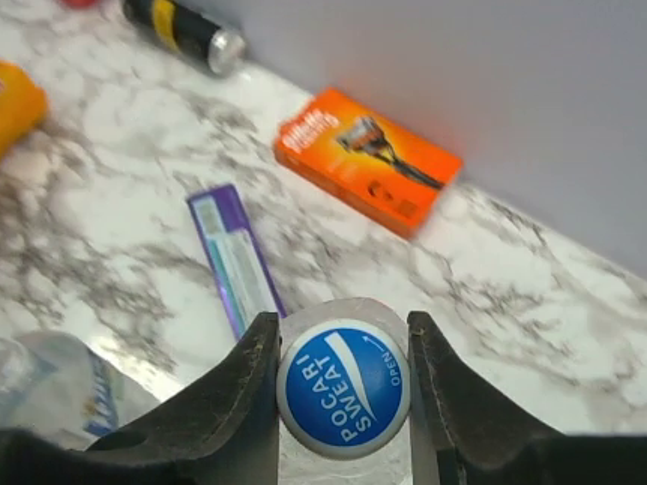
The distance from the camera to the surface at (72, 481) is 34 mm.
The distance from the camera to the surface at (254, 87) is 696 mm.
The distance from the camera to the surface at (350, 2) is 534 mm.
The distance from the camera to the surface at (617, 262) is 563 mm.
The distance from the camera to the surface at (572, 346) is 529 mm.
